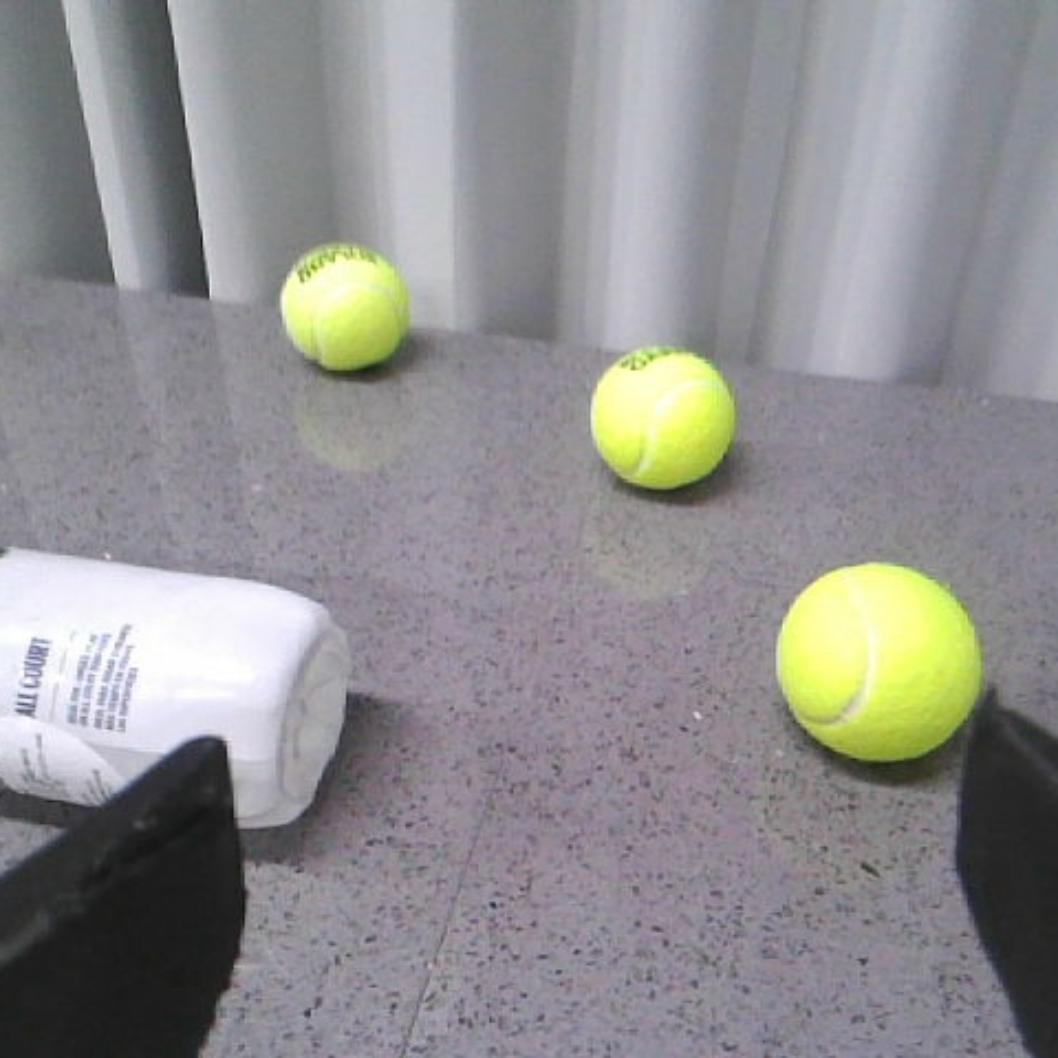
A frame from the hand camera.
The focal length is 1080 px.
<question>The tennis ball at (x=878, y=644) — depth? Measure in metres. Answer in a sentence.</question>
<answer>Along the camera's viewing axis, the tennis ball at (x=878, y=644) is 0.348 m out.</answer>
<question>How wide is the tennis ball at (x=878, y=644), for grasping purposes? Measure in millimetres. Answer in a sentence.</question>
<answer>The span of the tennis ball at (x=878, y=644) from edge to edge is 65 mm.</answer>
